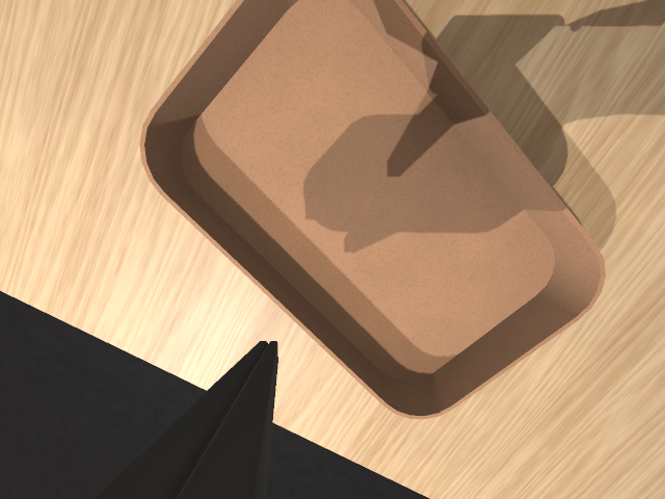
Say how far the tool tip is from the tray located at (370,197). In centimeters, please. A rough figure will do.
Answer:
12 cm
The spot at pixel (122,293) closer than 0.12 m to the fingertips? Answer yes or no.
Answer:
no
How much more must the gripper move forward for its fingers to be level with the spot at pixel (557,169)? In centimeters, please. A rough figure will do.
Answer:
8 cm
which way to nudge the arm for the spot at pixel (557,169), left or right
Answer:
right
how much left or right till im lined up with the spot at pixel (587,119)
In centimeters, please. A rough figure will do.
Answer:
19 cm to the right
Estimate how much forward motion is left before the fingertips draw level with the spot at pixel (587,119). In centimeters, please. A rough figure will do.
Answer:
8 cm
